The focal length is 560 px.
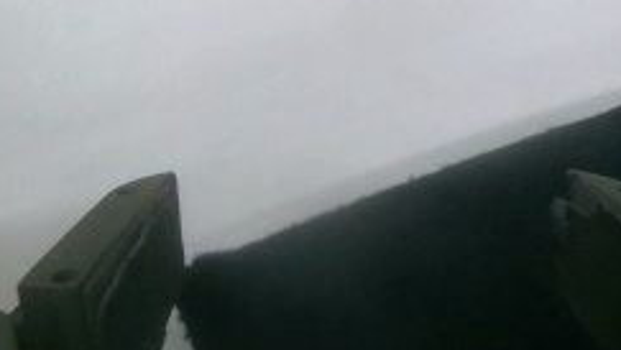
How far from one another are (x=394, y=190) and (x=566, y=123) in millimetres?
57

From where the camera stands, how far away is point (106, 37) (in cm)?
17.2

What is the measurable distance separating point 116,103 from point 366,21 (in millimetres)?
81

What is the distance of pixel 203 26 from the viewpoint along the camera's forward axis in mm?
174

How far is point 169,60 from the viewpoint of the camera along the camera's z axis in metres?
0.167

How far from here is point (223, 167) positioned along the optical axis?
149mm

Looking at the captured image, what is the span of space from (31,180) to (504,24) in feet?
0.482

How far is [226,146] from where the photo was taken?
152 mm

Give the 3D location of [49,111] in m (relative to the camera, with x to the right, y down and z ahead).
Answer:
(-0.074, -0.018, 0.158)

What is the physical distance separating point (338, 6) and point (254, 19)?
2.8 centimetres

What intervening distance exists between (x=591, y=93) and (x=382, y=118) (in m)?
0.063

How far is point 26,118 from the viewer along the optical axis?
0.156 meters

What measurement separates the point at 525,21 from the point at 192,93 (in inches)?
4.22

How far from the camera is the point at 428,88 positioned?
163 mm

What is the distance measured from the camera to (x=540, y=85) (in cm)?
16.4

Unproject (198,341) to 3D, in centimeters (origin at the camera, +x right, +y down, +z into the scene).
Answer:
(-2.3, 3.4, 11.4)

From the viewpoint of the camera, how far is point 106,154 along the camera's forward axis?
150 mm

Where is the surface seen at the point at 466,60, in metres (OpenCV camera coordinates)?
(0.048, -0.035, 0.168)
